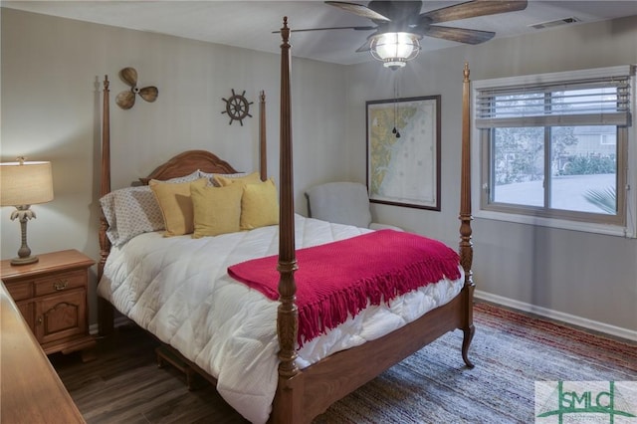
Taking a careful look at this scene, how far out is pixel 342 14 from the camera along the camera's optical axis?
302cm

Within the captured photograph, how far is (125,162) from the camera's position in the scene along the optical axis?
355cm

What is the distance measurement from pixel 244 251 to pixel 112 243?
3.71 ft

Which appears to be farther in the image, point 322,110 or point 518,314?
point 322,110

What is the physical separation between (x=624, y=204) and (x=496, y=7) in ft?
6.77

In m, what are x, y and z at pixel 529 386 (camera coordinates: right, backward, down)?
(1.28, -2.71, 1.06)

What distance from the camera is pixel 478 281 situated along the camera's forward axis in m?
4.26

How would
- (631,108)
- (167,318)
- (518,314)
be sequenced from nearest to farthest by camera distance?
(167,318)
(631,108)
(518,314)

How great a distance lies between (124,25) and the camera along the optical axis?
11.1ft

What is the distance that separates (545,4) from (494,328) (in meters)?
2.37

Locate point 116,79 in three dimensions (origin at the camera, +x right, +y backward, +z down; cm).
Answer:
(-156, -346, -103)

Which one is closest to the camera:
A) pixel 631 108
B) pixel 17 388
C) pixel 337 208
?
pixel 17 388

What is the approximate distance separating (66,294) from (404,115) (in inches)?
136

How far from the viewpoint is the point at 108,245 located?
335 centimetres

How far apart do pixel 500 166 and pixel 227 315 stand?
3002 millimetres

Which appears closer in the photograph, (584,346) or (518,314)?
(584,346)

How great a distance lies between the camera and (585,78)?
133 inches

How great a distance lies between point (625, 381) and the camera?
108 inches

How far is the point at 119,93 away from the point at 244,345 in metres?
2.49

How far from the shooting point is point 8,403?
988 millimetres

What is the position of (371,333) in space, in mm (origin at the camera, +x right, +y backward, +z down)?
(267, -2236, 611)

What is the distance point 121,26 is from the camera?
3426 mm

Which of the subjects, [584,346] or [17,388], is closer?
[17,388]
